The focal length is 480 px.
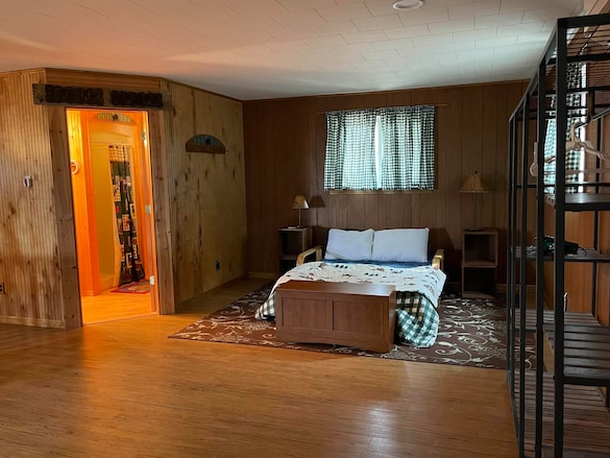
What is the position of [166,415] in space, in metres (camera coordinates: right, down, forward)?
(-0.85, 1.14, 2.93)

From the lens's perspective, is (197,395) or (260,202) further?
(260,202)

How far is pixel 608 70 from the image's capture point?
7.94ft

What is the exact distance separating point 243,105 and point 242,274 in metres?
2.36

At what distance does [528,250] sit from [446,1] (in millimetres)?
1599

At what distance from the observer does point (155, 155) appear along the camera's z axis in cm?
496

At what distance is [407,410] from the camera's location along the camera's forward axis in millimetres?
2937

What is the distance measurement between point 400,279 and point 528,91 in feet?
9.58

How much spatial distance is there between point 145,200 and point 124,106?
0.97 meters

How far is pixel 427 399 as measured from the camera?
121 inches

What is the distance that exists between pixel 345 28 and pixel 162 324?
321cm

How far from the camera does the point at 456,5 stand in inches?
117

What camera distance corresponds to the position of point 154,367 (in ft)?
12.1

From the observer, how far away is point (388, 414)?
2.89 meters

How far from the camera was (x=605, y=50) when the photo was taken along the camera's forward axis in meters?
2.55

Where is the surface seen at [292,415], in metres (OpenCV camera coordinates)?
(-0.08, 1.13, 2.90)

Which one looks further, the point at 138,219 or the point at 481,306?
the point at 138,219

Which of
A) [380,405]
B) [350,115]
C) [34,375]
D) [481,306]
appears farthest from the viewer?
[350,115]

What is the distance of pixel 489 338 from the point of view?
4130 mm

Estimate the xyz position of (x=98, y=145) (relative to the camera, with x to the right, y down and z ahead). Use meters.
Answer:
(-2.73, -1.10, 6.37)

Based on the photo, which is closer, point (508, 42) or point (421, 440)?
point (421, 440)

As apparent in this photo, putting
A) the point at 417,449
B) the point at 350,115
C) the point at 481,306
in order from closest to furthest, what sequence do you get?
1. the point at 417,449
2. the point at 481,306
3. the point at 350,115

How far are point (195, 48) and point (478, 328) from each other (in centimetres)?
344
